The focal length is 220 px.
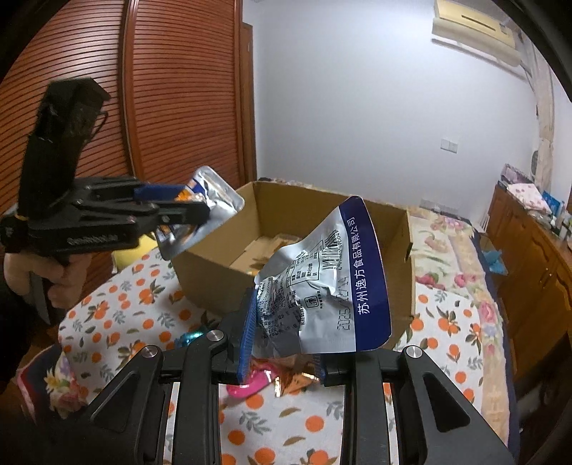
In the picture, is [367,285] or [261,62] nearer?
[367,285]

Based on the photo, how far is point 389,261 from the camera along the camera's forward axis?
0.334 metres

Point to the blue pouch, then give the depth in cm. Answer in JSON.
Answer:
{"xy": [333, 286], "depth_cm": 8.0}

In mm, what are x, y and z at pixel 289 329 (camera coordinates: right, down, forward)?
(4, 40, 88)

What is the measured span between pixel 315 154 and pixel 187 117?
1469mm

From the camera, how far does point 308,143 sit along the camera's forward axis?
2.045 meters

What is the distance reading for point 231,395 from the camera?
0.204m

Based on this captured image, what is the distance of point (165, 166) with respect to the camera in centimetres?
84.5

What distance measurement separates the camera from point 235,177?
1.315 m

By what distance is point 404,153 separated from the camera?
165.1cm

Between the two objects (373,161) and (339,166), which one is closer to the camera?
(373,161)

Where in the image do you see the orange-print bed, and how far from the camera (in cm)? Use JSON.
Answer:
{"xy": [118, 318], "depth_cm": 28.1}

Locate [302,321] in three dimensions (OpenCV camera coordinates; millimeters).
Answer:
(9, 33, 82)

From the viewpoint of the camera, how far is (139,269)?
0.391m

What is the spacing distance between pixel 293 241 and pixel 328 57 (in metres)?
1.992

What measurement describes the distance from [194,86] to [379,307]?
1.149 m

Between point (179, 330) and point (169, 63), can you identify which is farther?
point (169, 63)

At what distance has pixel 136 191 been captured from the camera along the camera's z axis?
16.9 centimetres

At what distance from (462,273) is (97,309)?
1221 mm
